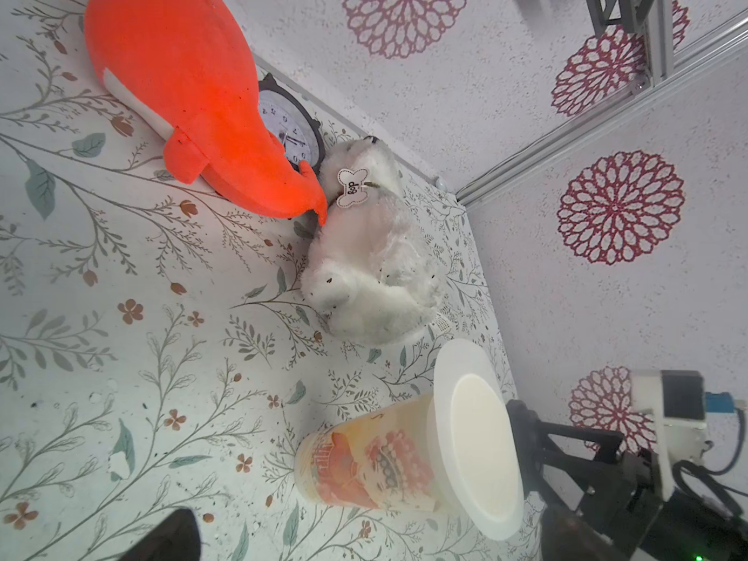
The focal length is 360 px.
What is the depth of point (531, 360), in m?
0.812
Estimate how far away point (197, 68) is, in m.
0.259
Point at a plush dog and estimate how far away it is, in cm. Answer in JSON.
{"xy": [374, 268], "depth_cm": 32.5}
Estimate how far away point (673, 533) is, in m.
0.268
